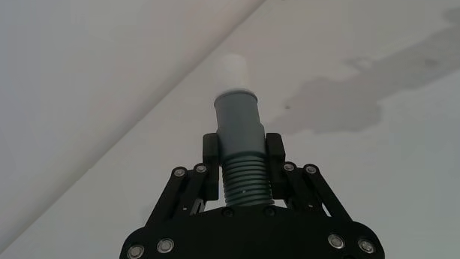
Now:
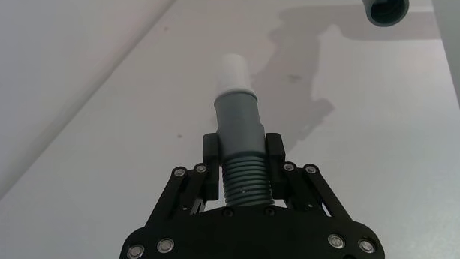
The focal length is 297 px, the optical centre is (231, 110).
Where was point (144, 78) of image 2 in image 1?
[260, 46]
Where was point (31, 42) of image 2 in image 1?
[167, 0]
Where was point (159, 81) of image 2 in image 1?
[275, 50]
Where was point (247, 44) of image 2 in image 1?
[376, 20]
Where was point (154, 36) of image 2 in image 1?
[273, 6]
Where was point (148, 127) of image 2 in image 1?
[262, 94]
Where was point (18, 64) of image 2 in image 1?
[155, 19]
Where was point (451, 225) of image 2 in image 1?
out of view
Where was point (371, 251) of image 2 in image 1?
on the gripper
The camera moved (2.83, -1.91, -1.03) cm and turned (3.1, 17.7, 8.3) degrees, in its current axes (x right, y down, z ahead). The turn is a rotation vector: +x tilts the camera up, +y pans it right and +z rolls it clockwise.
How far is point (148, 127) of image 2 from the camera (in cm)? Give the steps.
Same point in image 1: (262, 94)
Lens distortion: small
Without the rotation = (262, 94) rotated by (-3.1, -17.7, -8.3) degrees = (168, 112)
Disparity in x = 168 − 148 = 20 px
Pixels from centre = 168 − 231 = -63 px
Depth = (focal length × move right − pixels from centre × move ahead) / disparity = (297 × 2.83 − (-63) × (-1.03)) / 20 = (840.51 − 64.89) / 20 = 775.62 / 20 = 38.8 cm
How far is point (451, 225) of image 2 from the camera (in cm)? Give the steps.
Same point in image 1: out of view, so can't triangulate
Depth ≈ 26.4 cm
